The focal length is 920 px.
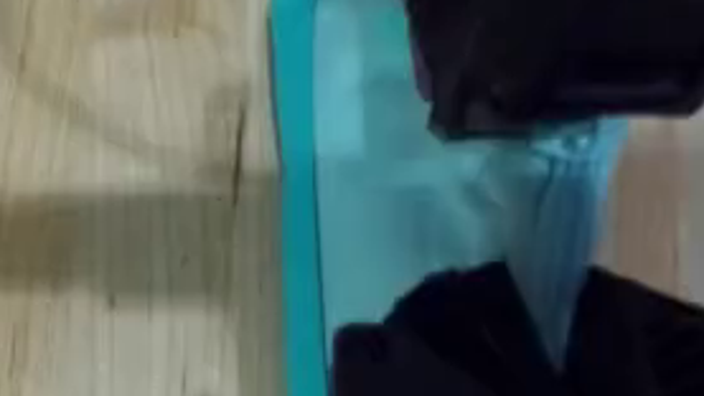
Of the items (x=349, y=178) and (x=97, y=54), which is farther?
(x=97, y=54)

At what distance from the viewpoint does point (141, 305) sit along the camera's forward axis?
26.6 centimetres

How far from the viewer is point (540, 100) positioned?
0.141 meters

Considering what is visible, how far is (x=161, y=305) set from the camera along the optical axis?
10.50 inches

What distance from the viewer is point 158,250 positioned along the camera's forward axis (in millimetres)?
269

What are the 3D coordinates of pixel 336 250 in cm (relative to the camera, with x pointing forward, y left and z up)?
(23.3, 0.4, -1.3)

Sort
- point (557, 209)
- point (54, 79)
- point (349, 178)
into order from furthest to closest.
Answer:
point (54, 79) > point (349, 178) > point (557, 209)

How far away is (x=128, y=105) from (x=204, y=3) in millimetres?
39

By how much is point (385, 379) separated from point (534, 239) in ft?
0.171

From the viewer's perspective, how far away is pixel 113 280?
0.266 metres

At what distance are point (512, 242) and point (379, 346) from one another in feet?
0.147

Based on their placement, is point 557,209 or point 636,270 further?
point 636,270

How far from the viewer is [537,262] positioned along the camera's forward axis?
0.186 metres

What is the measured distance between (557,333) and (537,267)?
1.4 centimetres

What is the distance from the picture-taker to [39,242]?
0.265 meters

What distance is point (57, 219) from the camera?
26.7 centimetres

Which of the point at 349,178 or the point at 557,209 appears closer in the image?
the point at 557,209

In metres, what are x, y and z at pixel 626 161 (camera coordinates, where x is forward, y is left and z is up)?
(0.291, -0.085, 0.011)

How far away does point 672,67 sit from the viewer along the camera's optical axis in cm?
13.6

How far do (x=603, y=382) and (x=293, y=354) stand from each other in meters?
0.102

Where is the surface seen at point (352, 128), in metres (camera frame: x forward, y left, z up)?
(0.235, 0.000, 0.018)

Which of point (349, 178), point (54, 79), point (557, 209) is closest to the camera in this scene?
point (557, 209)

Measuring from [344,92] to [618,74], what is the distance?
4.34 inches
